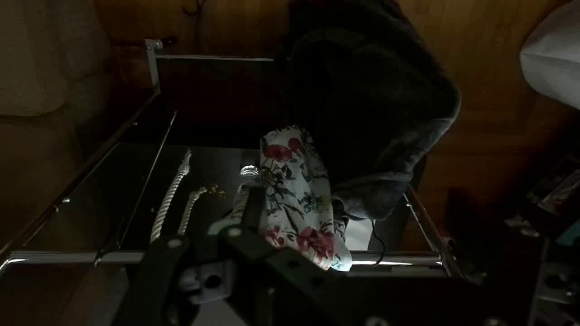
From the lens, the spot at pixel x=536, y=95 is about one hundred thirty-two centimetres away.
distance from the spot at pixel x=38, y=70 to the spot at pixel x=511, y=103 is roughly one hundred fifty-six centimetres
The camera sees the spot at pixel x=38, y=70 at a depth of seventy centimetres.
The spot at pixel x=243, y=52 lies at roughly one hundred twenty-two centimetres from the camera.
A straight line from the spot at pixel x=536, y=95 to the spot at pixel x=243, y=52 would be one hundred sixteen centimetres long.
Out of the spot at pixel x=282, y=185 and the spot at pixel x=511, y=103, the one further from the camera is the spot at pixel x=511, y=103.
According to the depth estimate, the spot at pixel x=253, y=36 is one hundred nineteen centimetres from the camera.
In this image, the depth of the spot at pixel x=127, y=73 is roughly one hundred twenty-one centimetres.
